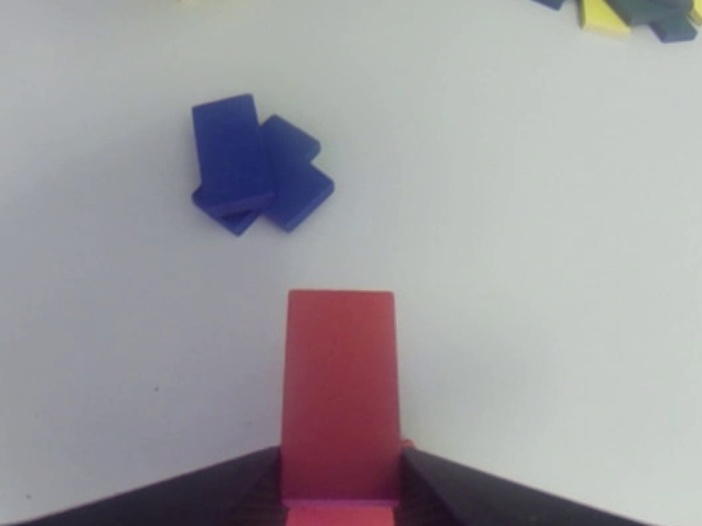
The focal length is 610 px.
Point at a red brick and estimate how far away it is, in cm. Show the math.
Position in the image: (339, 370)
Opposite edges: (284, 397), (397, 397)
Size in the image = 397 - 284 = 113 px
Real size ≈ 2.4 cm
Distance = focal length · real size / size in the image = 610 · 2.4 / 113 = 13.0 cm
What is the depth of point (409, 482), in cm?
11.1
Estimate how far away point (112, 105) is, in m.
0.214
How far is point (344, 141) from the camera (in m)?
0.206
